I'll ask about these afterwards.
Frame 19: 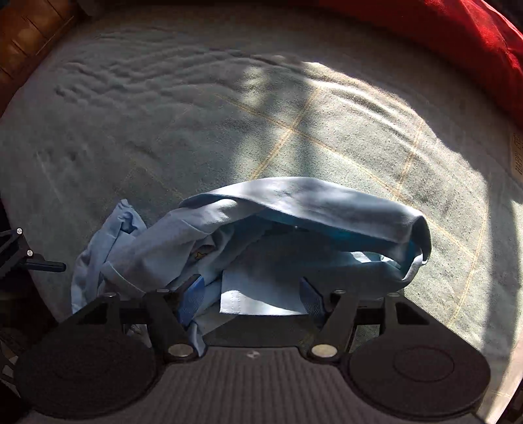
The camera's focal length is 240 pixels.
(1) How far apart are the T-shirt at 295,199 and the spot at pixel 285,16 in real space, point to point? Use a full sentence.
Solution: The distance separating the T-shirt at 295,199 and the spot at pixel 285,16 is roughly 45.9 centimetres.
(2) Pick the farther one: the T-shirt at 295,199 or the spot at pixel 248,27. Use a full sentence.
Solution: Of the T-shirt at 295,199 and the spot at pixel 248,27, the more distant from the viewpoint is the spot at pixel 248,27.
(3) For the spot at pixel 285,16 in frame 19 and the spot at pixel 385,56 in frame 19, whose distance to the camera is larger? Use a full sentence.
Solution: Of the spot at pixel 285,16 in frame 19 and the spot at pixel 385,56 in frame 19, the one with the larger depth is the spot at pixel 285,16 in frame 19.
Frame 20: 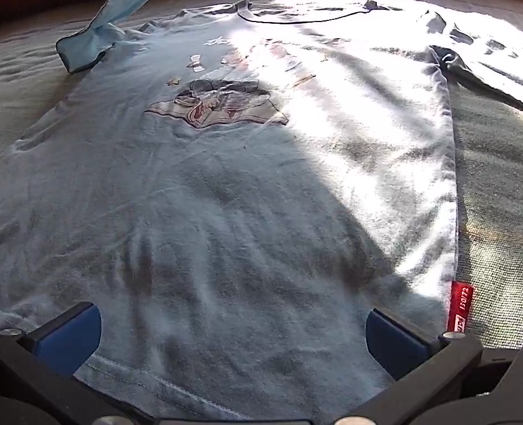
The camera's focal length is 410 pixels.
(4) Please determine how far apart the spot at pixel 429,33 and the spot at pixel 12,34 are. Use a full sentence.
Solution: Taking depth into account, the spot at pixel 429,33 and the spot at pixel 12,34 are 86.8 centimetres apart.
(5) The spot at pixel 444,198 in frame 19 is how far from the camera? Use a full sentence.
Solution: Measured from the camera, the spot at pixel 444,198 in frame 19 is 24.3 centimetres away.
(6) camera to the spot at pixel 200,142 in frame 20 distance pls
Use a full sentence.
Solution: The distance from the camera to the spot at pixel 200,142 in frame 20 comes out to 29.2 centimetres.
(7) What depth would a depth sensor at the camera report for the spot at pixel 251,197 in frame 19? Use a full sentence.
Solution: The spot at pixel 251,197 in frame 19 lies at roughly 17.1 centimetres from the camera.
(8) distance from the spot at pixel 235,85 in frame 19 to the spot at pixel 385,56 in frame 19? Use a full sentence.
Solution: The segment joining the spot at pixel 235,85 in frame 19 and the spot at pixel 385,56 in frame 19 has a length of 27.7 centimetres.
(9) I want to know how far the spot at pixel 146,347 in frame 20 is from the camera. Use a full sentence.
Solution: The spot at pixel 146,347 in frame 20 appears at a camera distance of 17.9 centimetres.
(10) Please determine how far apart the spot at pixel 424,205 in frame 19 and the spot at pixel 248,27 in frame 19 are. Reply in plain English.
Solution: Straight-line distance, the spot at pixel 424,205 in frame 19 to the spot at pixel 248,27 in frame 19: 44.9 centimetres.
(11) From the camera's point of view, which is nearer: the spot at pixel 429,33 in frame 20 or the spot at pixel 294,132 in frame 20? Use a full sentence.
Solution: Of the spot at pixel 429,33 in frame 20 and the spot at pixel 294,132 in frame 20, the lower depth value goes to the spot at pixel 294,132 in frame 20.
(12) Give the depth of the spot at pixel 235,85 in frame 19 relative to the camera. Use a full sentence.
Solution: The spot at pixel 235,85 in frame 19 appears at a camera distance of 32.6 centimetres.
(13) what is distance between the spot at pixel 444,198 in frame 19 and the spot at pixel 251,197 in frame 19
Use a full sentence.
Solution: The distance separating the spot at pixel 444,198 in frame 19 and the spot at pixel 251,197 in frame 19 is roughly 26.2 centimetres.
